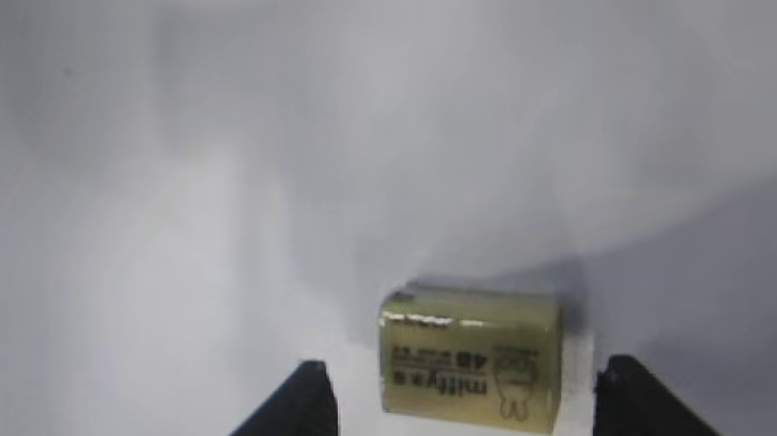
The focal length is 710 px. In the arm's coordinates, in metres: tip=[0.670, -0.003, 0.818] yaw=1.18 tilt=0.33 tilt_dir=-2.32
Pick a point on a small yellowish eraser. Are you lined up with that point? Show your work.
Small yellowish eraser: at (473, 361)
Spot straight below the gripper: (459, 379)
Offset right in the picture ≈ 0.004 m
Offset up in the picture ≈ 0.008 m
Picture right, in the arm's axes = (cos(yaw), sin(yaw)) = (cos(1.18), sin(1.18)) = (0.381, 0.925)
Picture up, in the arm's axes = (-sin(yaw), cos(yaw)) = (-0.925, 0.381)
Move = offset right * picture right + offset up * picture up = 0.004 * (0.381, 0.925) + 0.008 * (-0.925, 0.381) = (-0.006, 0.007) m
Target = tip + move = (0.670, -0.003) + (-0.006, 0.007) = (0.664, 0.004) m
Distance to move = sqrt((-0.006)^2 + 0.007^2) = 0.009 m
Lined up (within 0.02 m)? 0.009 < 0.02, so yes
